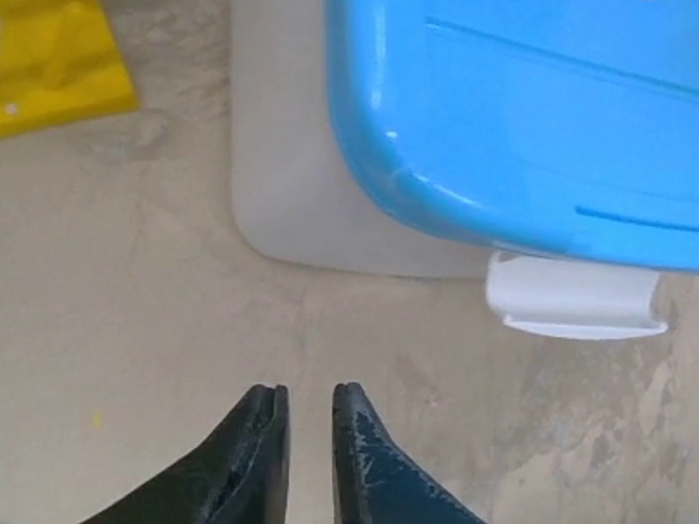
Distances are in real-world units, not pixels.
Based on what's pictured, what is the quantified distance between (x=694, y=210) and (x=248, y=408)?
0.185 m

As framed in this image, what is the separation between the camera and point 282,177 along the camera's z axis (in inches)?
12.09

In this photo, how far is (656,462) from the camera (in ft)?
1.560

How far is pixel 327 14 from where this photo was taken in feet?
0.720

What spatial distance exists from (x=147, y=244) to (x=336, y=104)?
0.557ft

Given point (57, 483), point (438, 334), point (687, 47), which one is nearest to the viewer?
point (687, 47)

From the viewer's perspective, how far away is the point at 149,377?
1.115 feet

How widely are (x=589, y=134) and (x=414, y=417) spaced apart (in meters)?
0.211

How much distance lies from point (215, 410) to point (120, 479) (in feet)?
0.172

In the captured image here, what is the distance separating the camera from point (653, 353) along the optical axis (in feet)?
1.613

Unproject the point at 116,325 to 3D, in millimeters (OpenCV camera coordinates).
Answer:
(-106, 29, 338)

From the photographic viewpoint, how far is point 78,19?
34.2 cm

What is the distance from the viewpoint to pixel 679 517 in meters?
0.477

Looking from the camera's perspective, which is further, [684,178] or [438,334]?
[438,334]

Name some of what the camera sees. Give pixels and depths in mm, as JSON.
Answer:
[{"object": "white latch", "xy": [573, 298], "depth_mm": 272}]

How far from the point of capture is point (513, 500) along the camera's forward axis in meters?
0.420

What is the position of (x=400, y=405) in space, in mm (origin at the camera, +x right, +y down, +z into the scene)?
(27, 77, 397)

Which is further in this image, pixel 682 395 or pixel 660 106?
pixel 682 395
